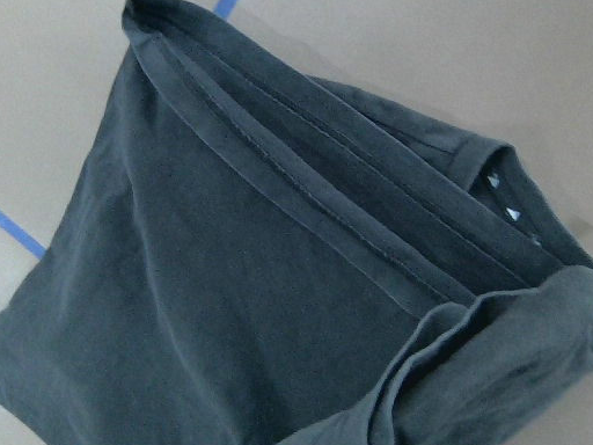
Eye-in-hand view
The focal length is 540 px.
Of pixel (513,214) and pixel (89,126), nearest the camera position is pixel (513,214).
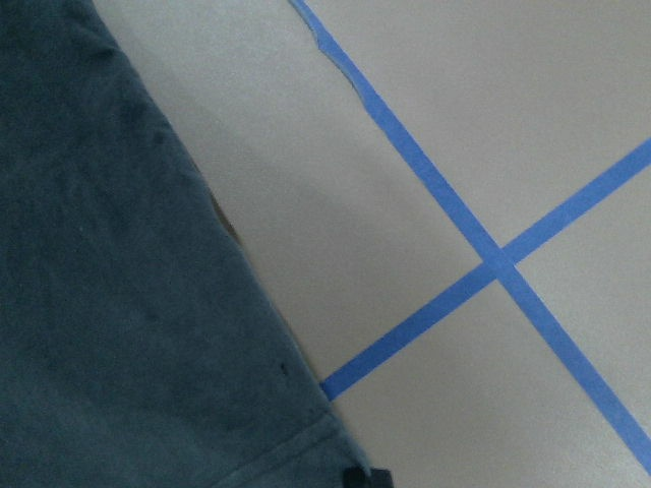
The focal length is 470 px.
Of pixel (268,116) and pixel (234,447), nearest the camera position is pixel (234,447).
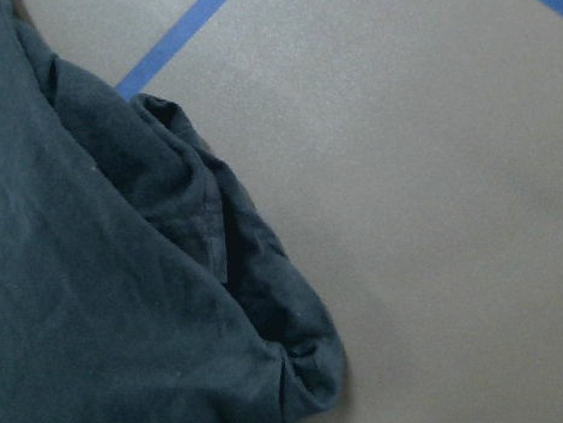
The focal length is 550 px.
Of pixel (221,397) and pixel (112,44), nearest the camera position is pixel (221,397).
